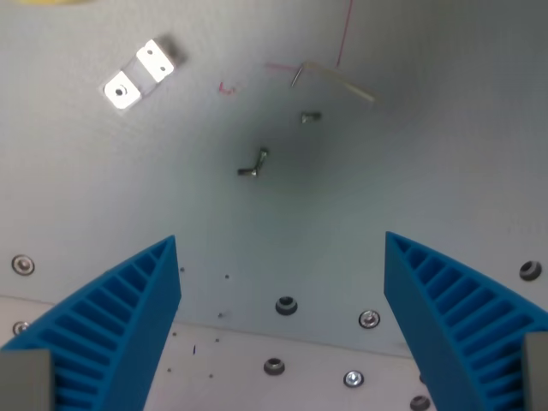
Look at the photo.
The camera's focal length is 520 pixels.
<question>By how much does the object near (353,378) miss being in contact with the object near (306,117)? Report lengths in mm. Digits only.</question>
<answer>217</answer>
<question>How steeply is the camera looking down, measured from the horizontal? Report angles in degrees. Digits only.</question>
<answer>69</answer>
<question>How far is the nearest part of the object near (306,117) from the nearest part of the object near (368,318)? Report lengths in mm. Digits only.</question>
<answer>163</answer>
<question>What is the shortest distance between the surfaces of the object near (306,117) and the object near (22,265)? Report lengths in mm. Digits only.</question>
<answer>234</answer>
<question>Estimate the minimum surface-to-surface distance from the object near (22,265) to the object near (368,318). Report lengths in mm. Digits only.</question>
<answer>261</answer>
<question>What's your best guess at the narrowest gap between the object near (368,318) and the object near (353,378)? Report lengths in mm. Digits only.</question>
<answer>43</answer>
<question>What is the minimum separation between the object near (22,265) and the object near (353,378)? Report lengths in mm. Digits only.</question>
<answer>268</answer>
